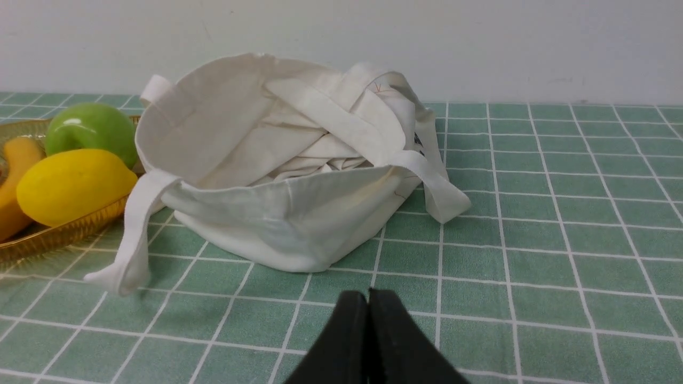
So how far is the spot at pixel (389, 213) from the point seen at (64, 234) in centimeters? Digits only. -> 25.7
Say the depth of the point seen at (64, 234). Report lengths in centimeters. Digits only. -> 38.4
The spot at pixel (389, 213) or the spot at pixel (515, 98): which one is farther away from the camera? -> spot at pixel (515, 98)
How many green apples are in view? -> There is one green apple.
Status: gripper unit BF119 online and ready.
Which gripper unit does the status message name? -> The status message names gripper unit BF119.
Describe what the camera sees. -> A white cloth bag with its mouth open sits on a green surface marked with a grid of white lines. To its left, partly out of view, is a golden-brown container holding a green apple and yellow items that look like fruit. A pale wall is behind, and the dark tips of the gripper show at the bottom edge.
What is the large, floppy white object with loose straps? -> A cloth bag
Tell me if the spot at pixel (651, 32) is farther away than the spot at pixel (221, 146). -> Yep
